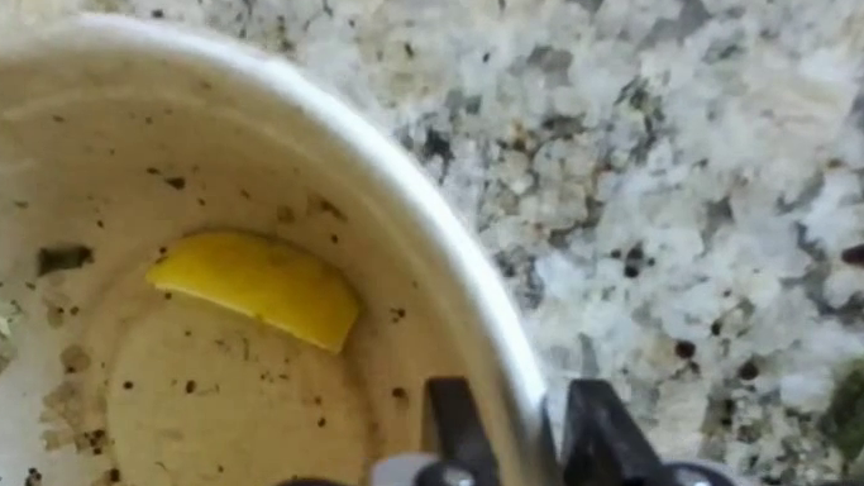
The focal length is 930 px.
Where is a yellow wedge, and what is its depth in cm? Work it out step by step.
Position in the image: (261, 284)
Edges: (171, 246), (360, 316)
Apparent size = √((360 - 171)² + (316 - 246)²) = 202 px
True size ≈ 5.1 cm
Depth = focal length × true size / apparent size = 930 × 5.1 / 202 = 23.5 cm
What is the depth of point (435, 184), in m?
0.231
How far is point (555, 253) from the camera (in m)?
0.223
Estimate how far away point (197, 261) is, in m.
0.230
